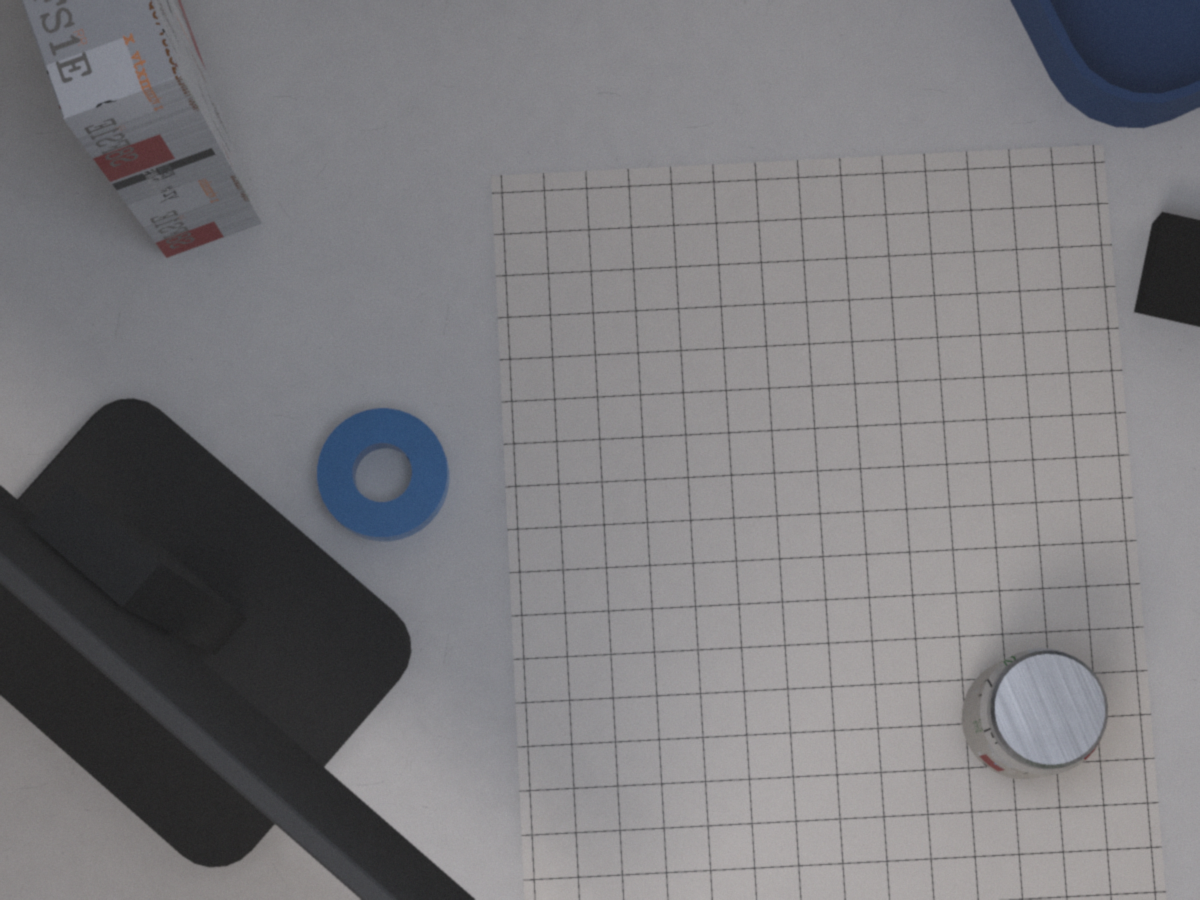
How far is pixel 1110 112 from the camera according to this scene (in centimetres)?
142.6

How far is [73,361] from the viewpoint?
1429 millimetres

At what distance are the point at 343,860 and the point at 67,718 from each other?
21.46 inches

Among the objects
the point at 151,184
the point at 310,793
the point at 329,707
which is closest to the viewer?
the point at 310,793

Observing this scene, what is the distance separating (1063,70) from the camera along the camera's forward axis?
4.668 feet

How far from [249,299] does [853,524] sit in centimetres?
35.2

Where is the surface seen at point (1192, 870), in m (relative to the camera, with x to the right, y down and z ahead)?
(0.313, 0.222, 1.384)

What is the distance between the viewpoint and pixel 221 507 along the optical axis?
4.612 feet

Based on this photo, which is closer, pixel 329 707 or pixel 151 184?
pixel 151 184

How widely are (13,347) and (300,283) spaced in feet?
0.53

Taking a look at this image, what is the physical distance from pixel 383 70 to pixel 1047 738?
51.6 cm

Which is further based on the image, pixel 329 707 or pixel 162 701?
pixel 329 707

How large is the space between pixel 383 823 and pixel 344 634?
0.621 ft

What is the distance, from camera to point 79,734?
138.7 cm

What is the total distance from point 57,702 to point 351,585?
0.549ft

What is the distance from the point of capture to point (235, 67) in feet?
4.77

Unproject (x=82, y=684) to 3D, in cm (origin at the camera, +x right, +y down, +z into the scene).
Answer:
(-27.5, 12.5, 139.1)

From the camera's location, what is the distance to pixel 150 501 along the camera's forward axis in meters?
1.41

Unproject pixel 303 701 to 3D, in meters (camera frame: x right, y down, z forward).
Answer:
(-0.157, 0.134, 1.390)

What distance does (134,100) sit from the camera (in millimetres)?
1176

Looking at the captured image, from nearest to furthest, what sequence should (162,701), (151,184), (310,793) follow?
(162,701), (310,793), (151,184)

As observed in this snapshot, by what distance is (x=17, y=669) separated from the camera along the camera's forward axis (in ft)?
4.57

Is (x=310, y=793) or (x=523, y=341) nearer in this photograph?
(x=310, y=793)
